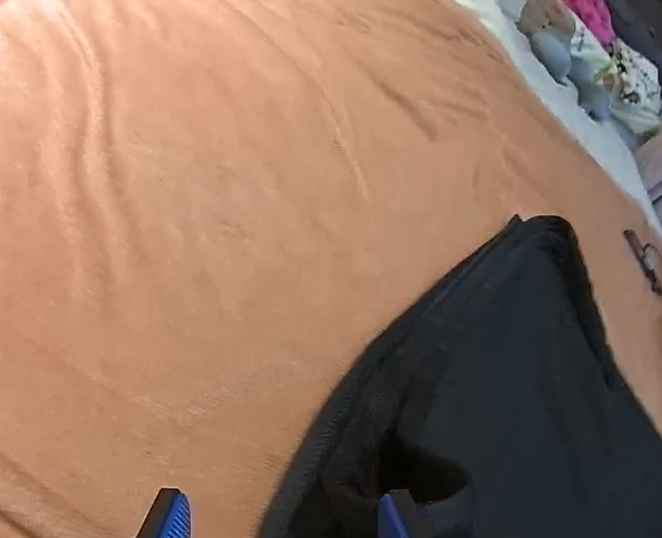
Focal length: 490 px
the surface at 566,209 depth from viewpoint ... 18.2 inches
depth separation the orange-brown blanket seen at 37,220 to the black pants seen at 520,401 ... 3.2 inches
nearer the camera, the surface at 102,99 or the surface at 386,116 ... the surface at 102,99
deeper object, the surface at 144,453 vs the surface at 298,91 ... the surface at 298,91
camera-to-surface at 601,346 distance ... 12.9 inches
range to the surface at 163,479 ... 5.3 inches
